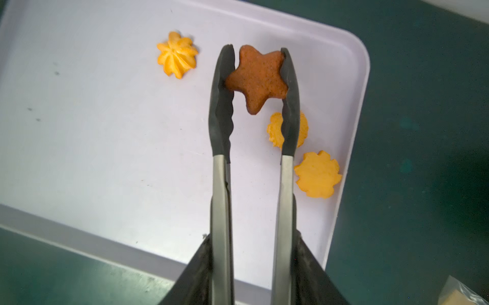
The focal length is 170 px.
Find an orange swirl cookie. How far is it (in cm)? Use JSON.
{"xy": [178, 54], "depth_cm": 18.0}
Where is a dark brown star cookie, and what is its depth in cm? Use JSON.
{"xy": [257, 76], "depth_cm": 11.1}
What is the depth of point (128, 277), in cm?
17.7
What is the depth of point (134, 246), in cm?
17.8
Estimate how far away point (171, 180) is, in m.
0.182
